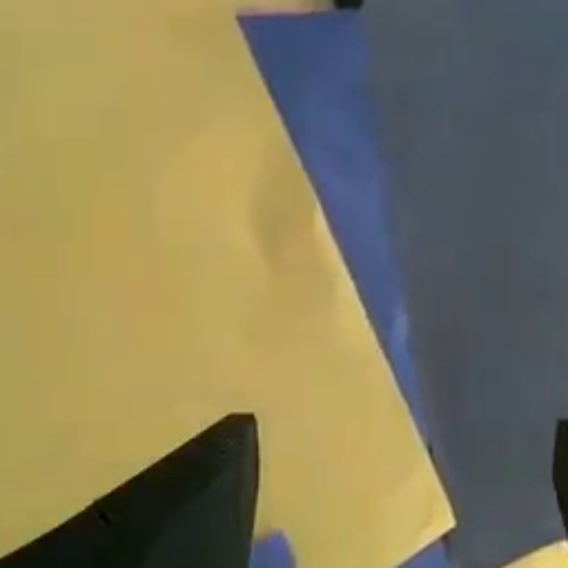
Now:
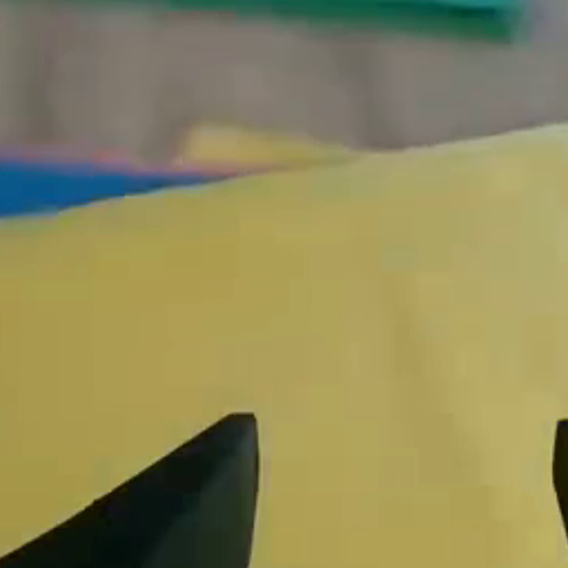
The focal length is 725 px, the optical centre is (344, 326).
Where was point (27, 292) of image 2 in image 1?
out of view
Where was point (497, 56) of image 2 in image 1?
out of view
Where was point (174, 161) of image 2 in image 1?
out of view
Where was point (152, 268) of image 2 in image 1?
out of view
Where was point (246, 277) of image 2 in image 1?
out of view
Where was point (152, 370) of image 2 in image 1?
out of view
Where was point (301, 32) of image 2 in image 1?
out of view
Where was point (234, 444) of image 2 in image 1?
on the gripper
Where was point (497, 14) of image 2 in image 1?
out of view
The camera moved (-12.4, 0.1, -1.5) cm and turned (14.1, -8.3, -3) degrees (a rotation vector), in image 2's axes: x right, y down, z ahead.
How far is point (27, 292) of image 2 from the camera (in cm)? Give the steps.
In image 1: out of view, so can't triangulate
Estimated depth ≈ 19.5 cm
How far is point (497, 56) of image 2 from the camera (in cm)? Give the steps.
In image 1: out of view, so can't triangulate
Estimated depth ≈ 27.7 cm
